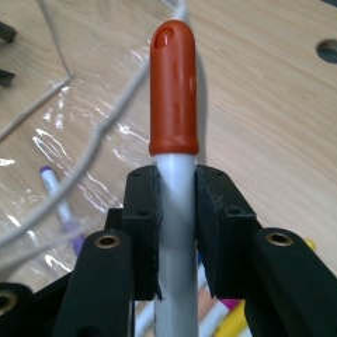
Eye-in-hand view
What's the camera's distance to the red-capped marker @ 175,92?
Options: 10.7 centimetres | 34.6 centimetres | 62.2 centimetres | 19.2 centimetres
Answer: 10.7 centimetres
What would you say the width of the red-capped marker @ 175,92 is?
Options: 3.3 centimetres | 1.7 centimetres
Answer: 1.7 centimetres
